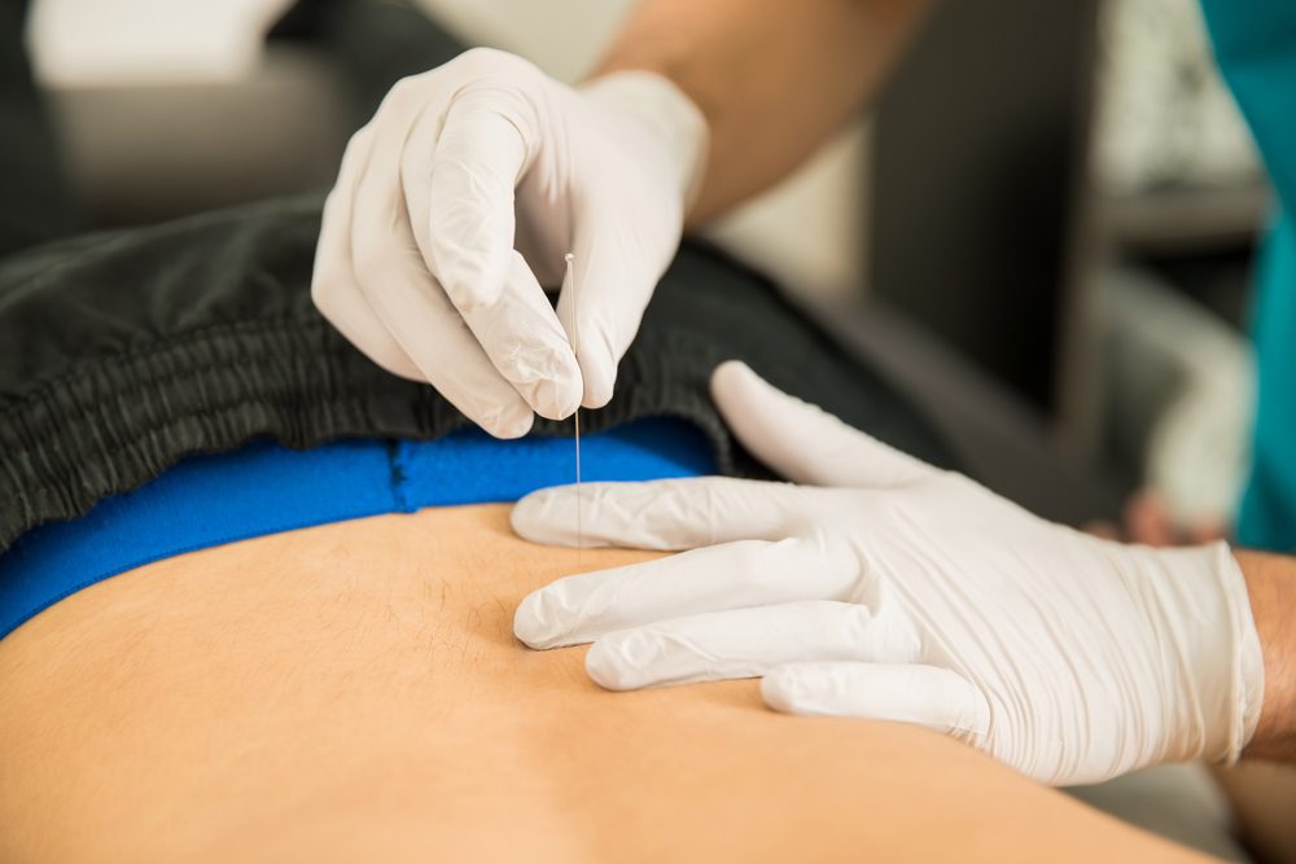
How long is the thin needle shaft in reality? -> approximately 8 cm
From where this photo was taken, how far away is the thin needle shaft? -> approximately 46 cm
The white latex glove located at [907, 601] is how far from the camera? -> approximately 43 cm
